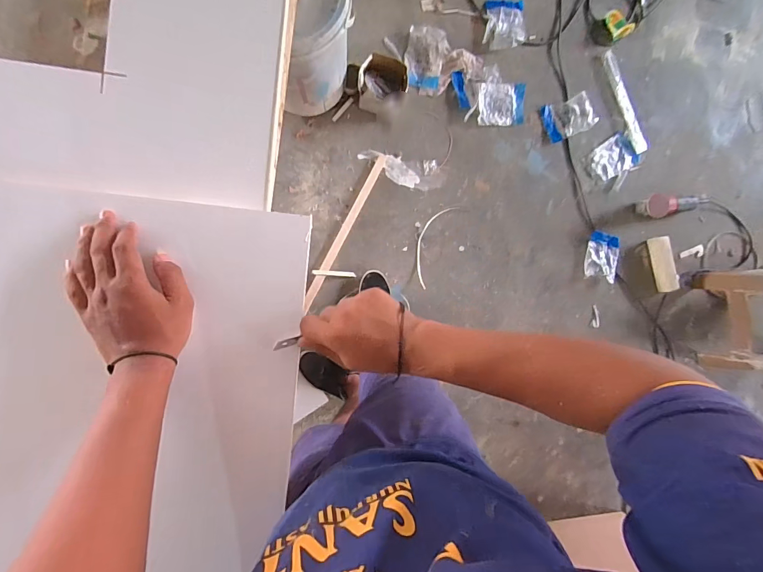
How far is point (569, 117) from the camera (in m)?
1.383
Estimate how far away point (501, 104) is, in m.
1.356
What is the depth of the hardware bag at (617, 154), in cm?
142.8
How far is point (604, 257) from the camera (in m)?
1.394
